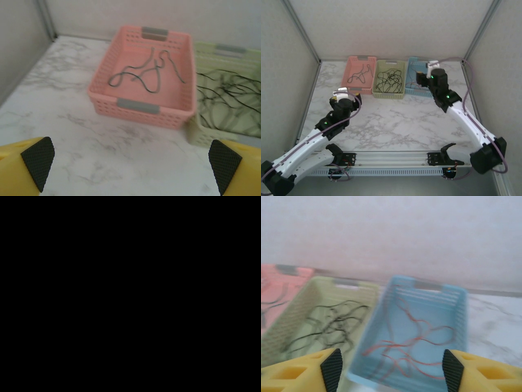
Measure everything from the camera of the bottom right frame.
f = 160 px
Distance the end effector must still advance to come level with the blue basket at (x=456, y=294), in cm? Approx. 32.6 centimetres.
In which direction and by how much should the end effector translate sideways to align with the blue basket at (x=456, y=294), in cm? 17.4 centimetres right or so.
